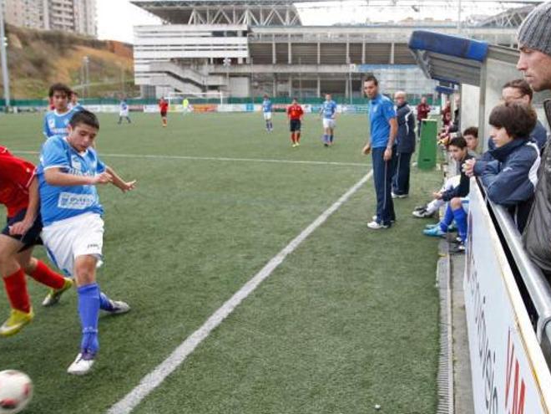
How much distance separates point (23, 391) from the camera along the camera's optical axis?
10.4ft

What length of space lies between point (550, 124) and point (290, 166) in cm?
1158

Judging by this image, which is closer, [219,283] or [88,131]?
[88,131]

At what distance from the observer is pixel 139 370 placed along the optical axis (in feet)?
12.0

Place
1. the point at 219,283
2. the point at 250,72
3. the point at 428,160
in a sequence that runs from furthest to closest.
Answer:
the point at 250,72 > the point at 428,160 > the point at 219,283

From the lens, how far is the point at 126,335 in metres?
4.25

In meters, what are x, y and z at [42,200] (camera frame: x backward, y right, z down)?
(-4.11, -1.71, -0.05)

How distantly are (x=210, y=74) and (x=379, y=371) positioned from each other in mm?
79157

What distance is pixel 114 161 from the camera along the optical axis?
1489 cm

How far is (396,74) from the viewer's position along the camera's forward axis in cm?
4417

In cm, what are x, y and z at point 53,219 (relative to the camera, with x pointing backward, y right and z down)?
(-408, -162, 9)

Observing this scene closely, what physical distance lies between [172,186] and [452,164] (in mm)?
5355

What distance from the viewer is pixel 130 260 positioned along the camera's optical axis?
20.3 feet

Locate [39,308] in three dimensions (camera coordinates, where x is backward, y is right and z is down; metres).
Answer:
(-4.91, -2.07, 0.89)

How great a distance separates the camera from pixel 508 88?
13.6ft

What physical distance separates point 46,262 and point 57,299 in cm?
149

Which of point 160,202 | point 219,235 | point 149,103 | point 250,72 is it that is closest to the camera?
point 219,235

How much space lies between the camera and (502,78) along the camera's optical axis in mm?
5774

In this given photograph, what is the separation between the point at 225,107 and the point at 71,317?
53.5 meters

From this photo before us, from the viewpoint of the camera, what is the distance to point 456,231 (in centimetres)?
698

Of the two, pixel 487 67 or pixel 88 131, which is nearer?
pixel 88 131

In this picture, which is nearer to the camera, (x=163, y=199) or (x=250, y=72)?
(x=163, y=199)

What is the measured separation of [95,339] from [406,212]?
565cm
